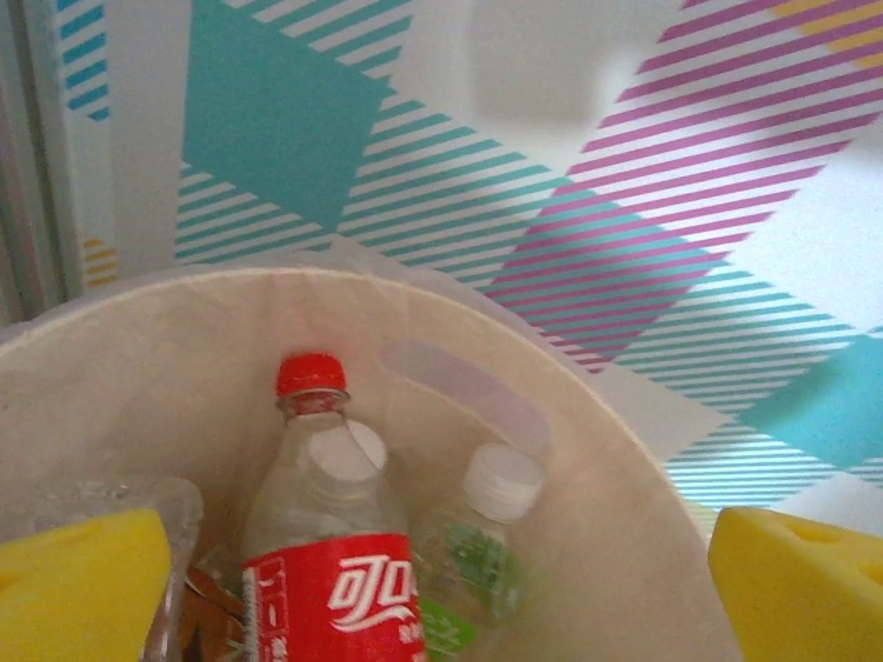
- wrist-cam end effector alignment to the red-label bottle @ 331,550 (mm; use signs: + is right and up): [-35, -74]
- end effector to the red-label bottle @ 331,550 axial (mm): 63
